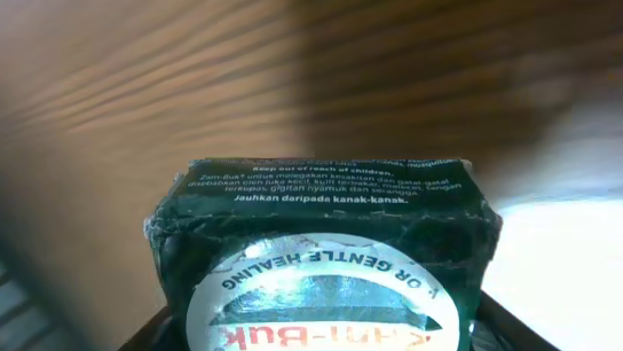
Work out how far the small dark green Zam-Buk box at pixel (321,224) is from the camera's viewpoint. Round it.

6 centimeters

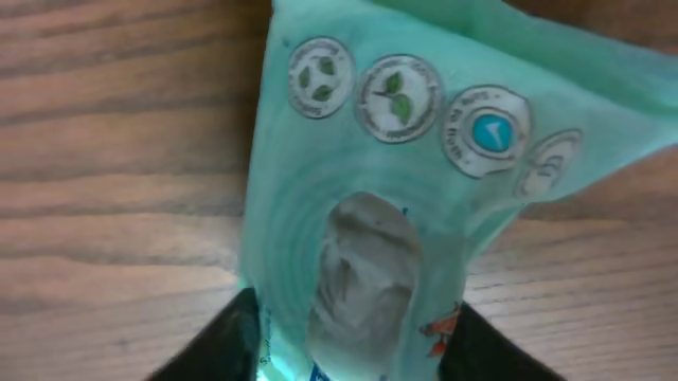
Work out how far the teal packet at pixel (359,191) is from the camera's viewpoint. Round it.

7 centimeters

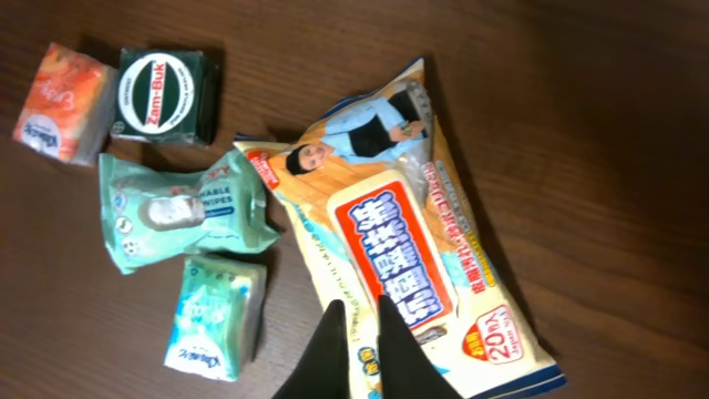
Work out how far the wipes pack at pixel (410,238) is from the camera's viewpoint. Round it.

20 centimeters

